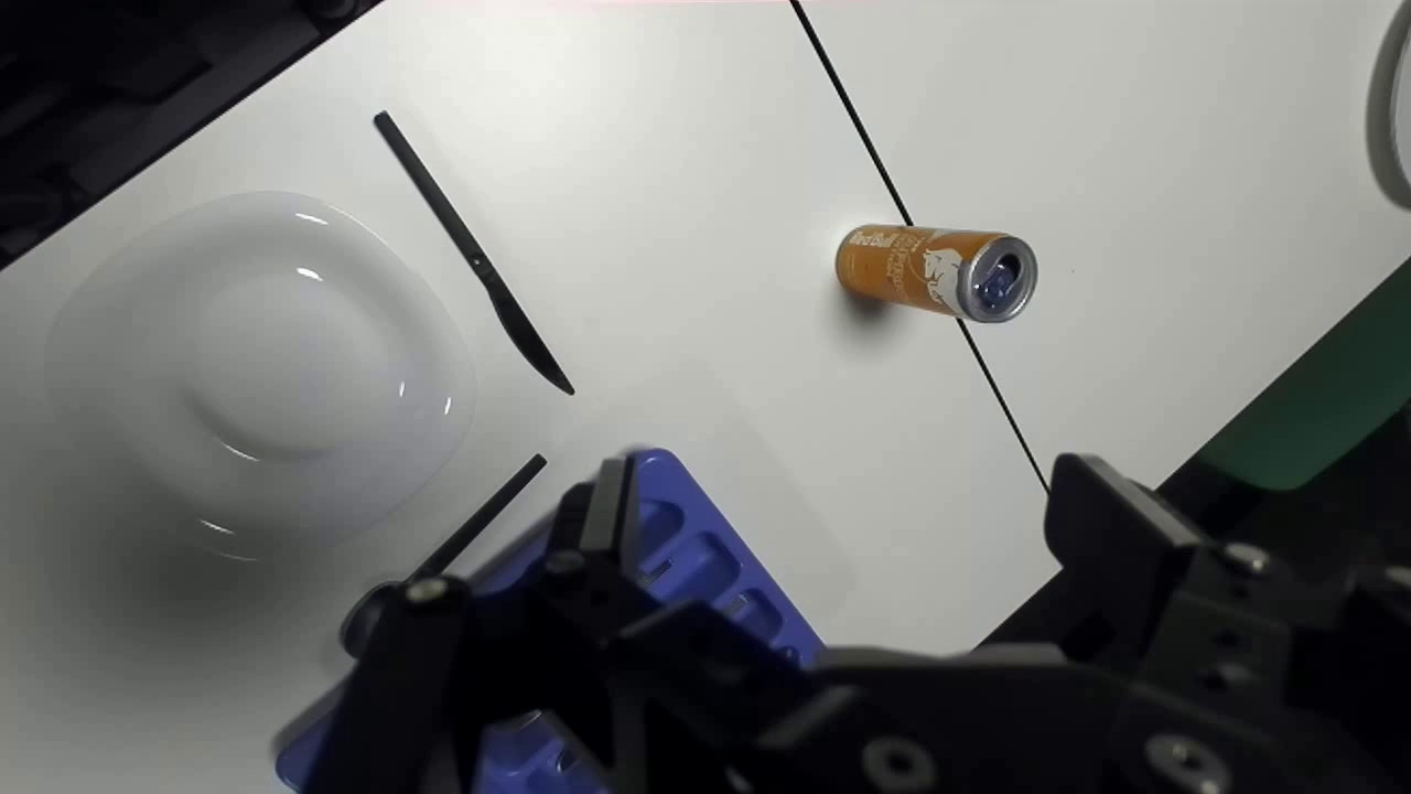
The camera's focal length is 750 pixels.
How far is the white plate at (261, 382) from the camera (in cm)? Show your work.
Actual size ~ 22.8 cm
Edge pixels: (135, 502), (388, 249)
Apparent size = sqrt((388 - 135)**2 + (502 - 249)**2) = 358 px
Depth = focal length * actual size / apparent size = 750 * 22.8 / 358 = 47.8 cm
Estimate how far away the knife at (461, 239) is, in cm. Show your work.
Actual size ~ 21.0 cm
Edge pixels: (378, 114), (558, 387)
Apparent size = sqrt((558 - 378)**2 + (387 - 114)**2) = 327 px
Depth = focal length * actual size / apparent size = 750 * 21.0 / 327 = 48.2 cm
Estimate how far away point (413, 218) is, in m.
0.489
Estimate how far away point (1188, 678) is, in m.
0.084
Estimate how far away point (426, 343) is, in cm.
49.7
